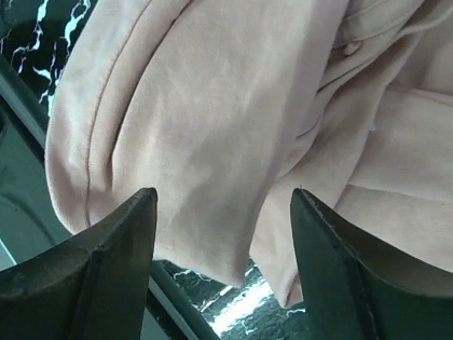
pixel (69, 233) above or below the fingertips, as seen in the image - below
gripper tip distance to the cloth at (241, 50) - 0.06 m
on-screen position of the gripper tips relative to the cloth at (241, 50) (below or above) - below
